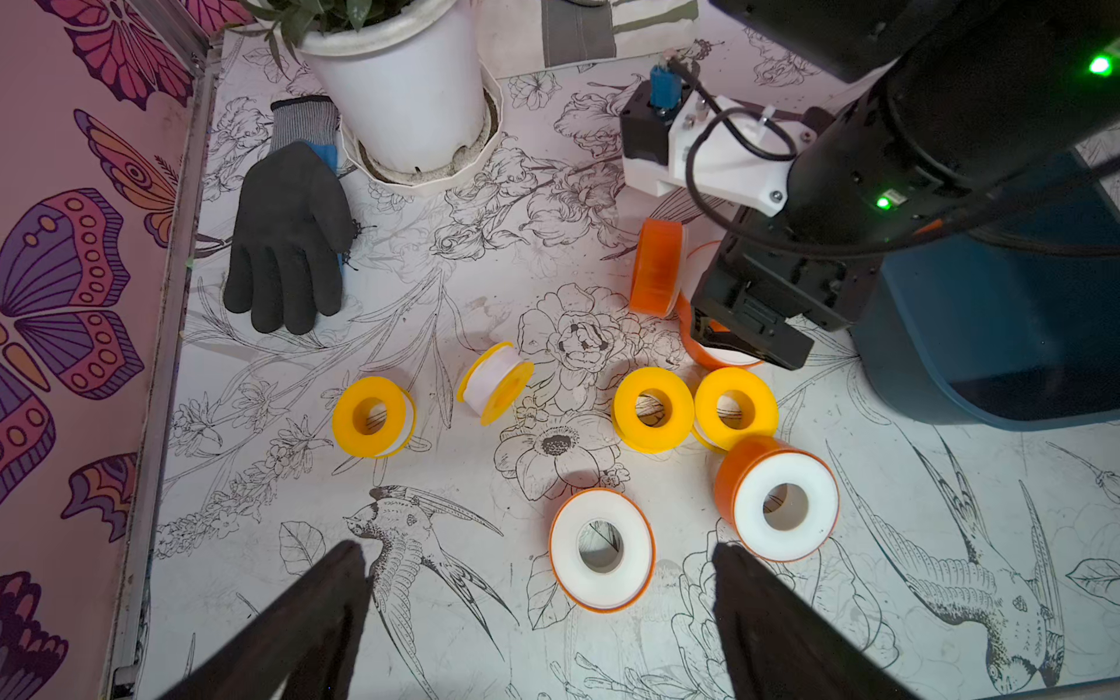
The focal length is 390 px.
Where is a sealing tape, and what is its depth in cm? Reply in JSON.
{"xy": [625, 412], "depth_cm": 29.3}
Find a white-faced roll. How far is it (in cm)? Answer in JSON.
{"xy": [566, 546], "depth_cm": 27.0}
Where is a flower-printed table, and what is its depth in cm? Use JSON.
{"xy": [486, 606], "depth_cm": 28.2}
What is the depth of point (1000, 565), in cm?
26.7
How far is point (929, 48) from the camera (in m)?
0.119
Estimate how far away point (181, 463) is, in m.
0.329
